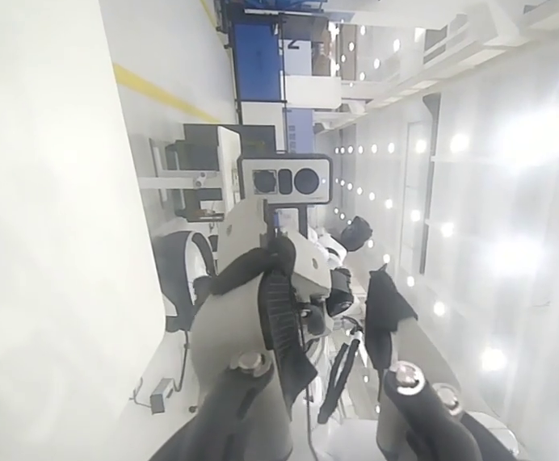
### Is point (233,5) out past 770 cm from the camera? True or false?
False

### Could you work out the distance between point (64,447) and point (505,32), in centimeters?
603.6 cm

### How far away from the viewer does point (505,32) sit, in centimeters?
471.0 cm

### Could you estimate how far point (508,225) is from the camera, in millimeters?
4667 mm

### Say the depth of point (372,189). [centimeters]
697.7 cm

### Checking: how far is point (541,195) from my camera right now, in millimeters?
4242 mm

